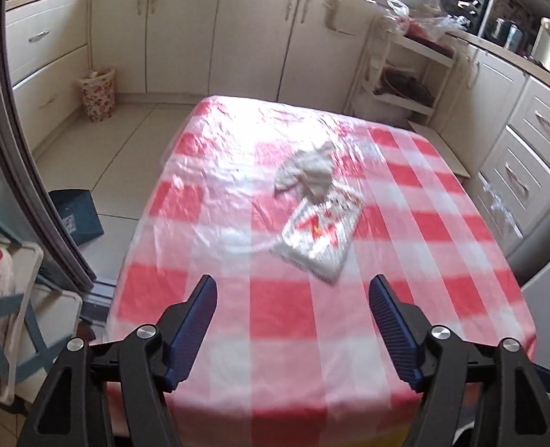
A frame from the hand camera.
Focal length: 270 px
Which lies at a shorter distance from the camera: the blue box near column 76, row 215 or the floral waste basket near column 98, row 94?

The blue box.

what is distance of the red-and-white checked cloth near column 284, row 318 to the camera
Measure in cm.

Roughly 21.0 cm.

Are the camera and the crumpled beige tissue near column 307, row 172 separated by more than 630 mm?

No.

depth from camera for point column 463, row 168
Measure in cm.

Roughly 84.8 cm.

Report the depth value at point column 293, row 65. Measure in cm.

Roughly 113.8 cm.

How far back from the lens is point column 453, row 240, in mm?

Roughly 307 mm.

